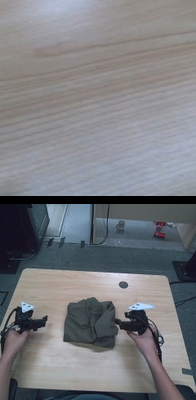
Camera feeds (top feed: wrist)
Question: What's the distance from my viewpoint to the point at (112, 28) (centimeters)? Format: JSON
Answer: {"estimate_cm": 17.3}

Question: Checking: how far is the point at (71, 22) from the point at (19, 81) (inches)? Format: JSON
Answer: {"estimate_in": 1.9}

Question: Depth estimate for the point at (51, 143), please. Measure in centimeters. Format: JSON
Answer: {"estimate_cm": 13.6}

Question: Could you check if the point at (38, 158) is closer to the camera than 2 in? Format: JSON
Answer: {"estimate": false}

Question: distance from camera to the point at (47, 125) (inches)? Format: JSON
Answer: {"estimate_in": 5.5}

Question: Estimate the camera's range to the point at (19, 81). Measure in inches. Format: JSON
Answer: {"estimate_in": 5.9}

